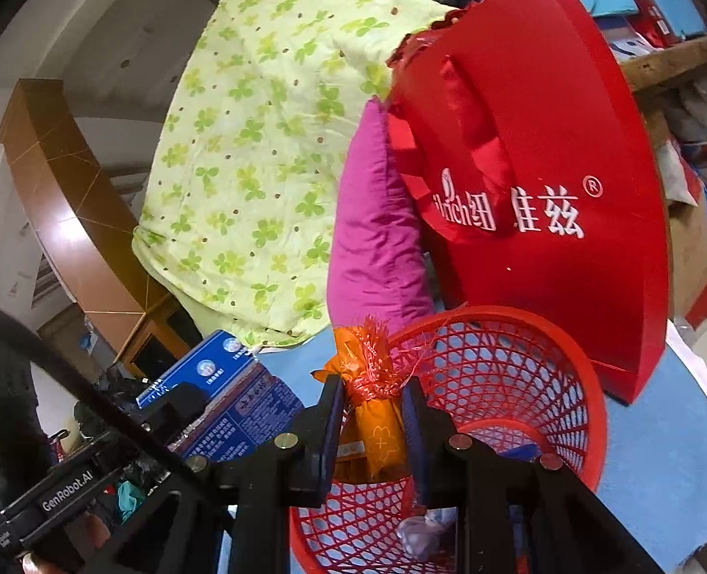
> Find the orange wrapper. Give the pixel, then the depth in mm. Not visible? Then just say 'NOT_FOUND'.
375,428, 98mm
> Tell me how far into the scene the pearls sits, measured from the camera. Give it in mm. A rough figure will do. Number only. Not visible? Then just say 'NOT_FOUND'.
NOT_FOUND
